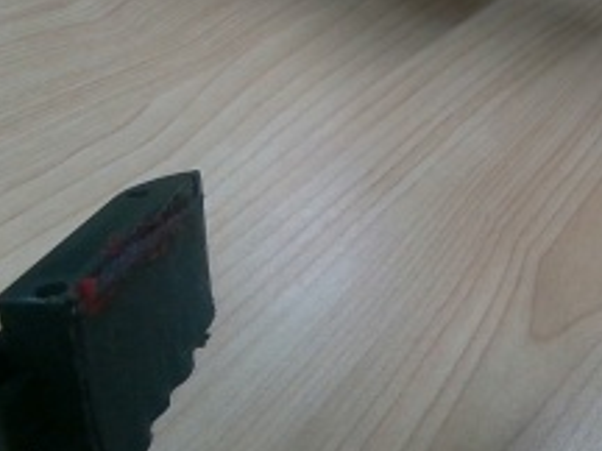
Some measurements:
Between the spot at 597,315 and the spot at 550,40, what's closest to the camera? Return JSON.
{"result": "spot at 597,315"}
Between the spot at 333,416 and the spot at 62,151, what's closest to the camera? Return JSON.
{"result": "spot at 333,416"}
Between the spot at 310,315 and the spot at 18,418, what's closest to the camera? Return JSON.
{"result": "spot at 18,418"}
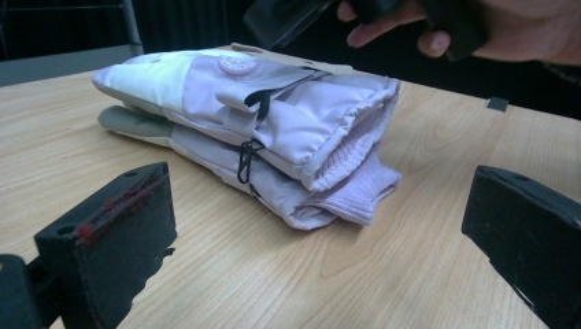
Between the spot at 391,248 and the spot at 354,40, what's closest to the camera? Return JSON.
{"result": "spot at 391,248"}
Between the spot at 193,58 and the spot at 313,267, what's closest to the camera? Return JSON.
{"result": "spot at 313,267"}
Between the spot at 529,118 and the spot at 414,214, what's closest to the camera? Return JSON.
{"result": "spot at 414,214"}
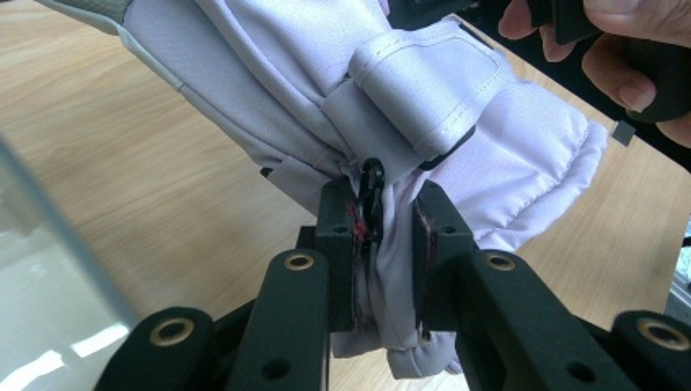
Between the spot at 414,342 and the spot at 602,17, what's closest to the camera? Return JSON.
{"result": "spot at 414,342"}
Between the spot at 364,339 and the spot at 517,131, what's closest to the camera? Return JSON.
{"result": "spot at 364,339"}
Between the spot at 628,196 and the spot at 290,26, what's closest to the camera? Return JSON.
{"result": "spot at 290,26"}
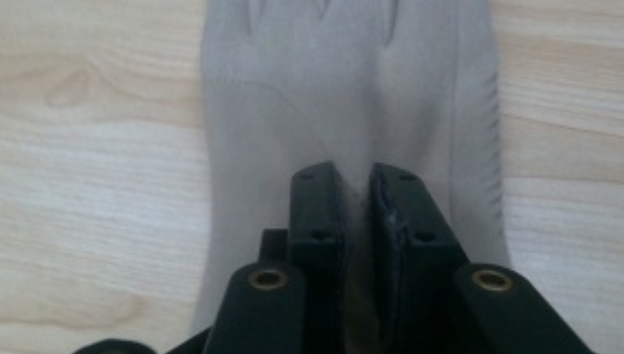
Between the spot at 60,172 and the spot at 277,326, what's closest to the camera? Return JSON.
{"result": "spot at 277,326"}
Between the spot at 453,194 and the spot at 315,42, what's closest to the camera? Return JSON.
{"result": "spot at 453,194"}
